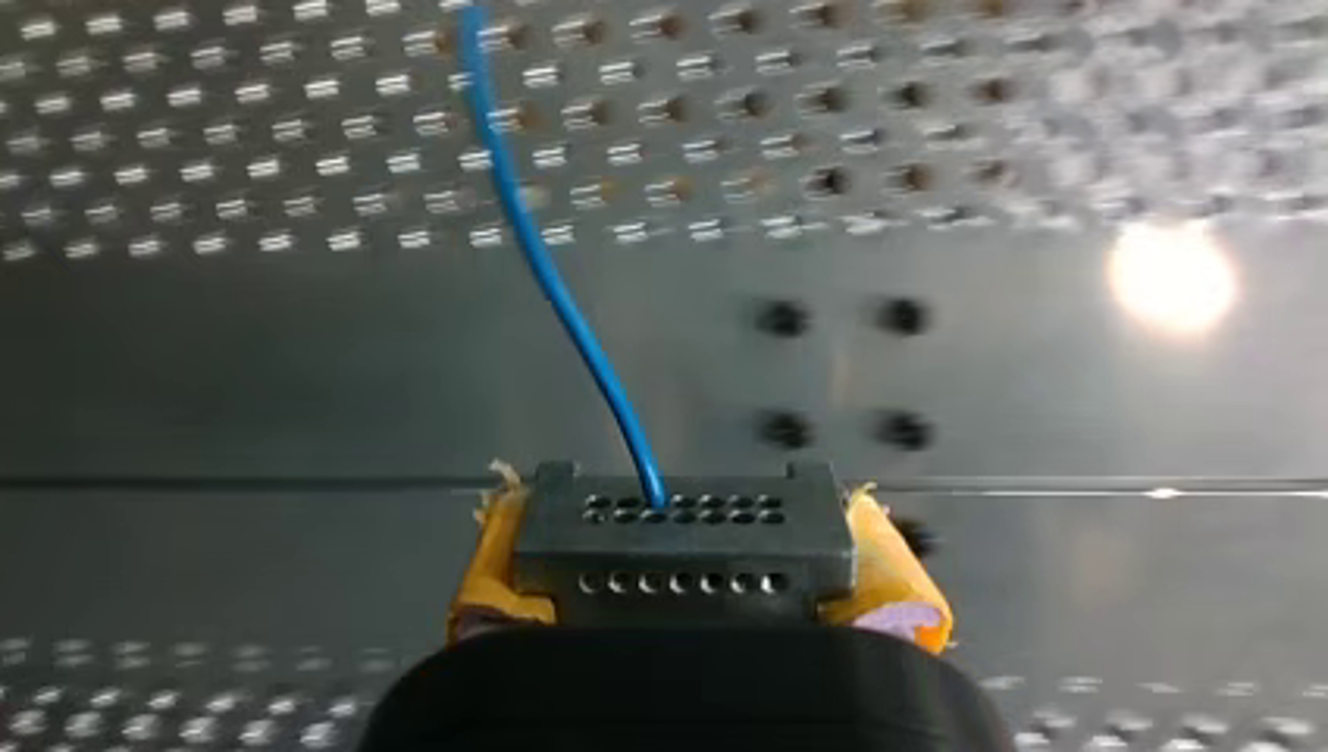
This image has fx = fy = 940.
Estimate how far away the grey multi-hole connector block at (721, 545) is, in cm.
11.5
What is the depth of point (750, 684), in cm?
7.6
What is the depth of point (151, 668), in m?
0.293
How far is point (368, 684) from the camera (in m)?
0.283
